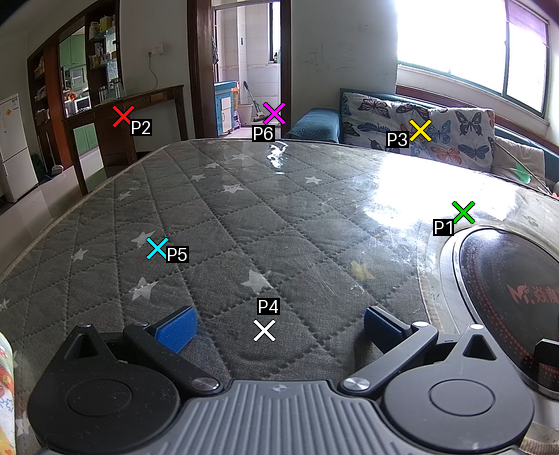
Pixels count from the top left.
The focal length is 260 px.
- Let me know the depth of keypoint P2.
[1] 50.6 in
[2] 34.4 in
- 1
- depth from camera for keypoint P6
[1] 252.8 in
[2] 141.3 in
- 2
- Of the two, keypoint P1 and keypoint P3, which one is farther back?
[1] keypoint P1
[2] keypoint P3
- 2
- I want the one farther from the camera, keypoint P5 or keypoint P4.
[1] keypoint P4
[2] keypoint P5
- 2
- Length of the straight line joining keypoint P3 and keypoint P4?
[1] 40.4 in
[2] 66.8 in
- 2
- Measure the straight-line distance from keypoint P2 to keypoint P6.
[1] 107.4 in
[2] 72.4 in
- 1
